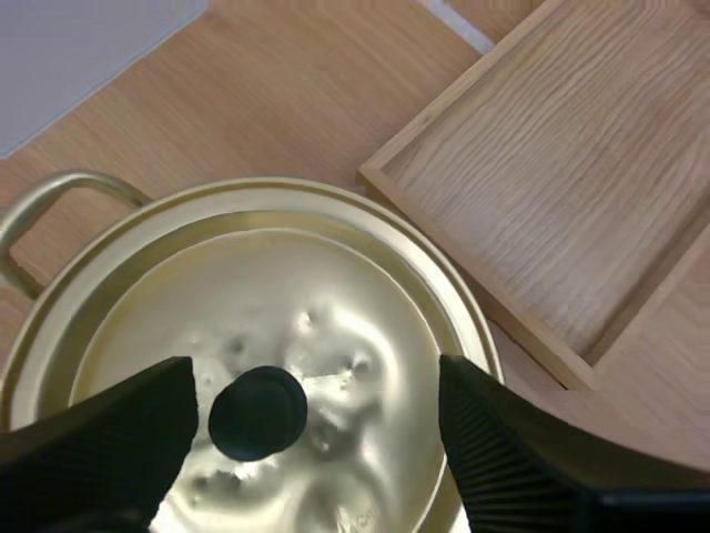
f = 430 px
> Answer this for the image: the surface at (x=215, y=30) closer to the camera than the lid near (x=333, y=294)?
no
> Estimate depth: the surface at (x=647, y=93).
26.4 centimetres from the camera.
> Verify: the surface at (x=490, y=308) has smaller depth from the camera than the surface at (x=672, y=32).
yes
